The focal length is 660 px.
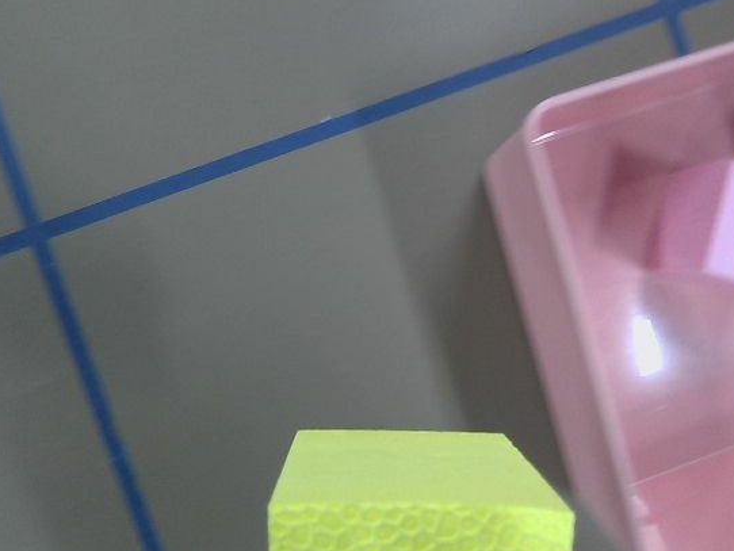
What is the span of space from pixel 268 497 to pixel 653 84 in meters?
0.31

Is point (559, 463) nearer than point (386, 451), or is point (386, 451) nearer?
point (386, 451)

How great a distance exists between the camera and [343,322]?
39.7 cm

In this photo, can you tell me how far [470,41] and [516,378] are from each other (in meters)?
0.21

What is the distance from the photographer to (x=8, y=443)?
15.58 inches

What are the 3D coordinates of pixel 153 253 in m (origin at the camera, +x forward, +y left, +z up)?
(0.394, 0.123, 0.013)

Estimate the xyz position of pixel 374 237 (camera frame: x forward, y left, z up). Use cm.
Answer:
(39.6, -0.5, 2.3)

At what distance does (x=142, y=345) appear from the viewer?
39.6 centimetres

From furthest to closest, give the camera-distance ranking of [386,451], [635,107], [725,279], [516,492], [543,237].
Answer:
[635,107] > [725,279] > [543,237] > [386,451] > [516,492]

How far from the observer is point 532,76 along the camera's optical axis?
39.4 cm

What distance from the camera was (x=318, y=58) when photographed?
1.285 feet

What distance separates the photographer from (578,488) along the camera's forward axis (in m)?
0.39

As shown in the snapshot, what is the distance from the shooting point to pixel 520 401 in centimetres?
40.0

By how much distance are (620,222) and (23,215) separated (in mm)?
349

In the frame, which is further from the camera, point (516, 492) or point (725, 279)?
point (725, 279)

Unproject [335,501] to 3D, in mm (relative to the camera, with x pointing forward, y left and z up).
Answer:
(132, 6, -45)

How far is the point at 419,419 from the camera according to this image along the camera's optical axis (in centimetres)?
40.0

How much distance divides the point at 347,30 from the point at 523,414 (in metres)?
0.26

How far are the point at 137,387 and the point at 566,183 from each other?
11.03 inches

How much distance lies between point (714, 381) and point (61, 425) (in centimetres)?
39.1

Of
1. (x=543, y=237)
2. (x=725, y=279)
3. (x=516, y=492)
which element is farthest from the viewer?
(x=725, y=279)

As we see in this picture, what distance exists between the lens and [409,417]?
399mm

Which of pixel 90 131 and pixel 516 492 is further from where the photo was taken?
pixel 90 131
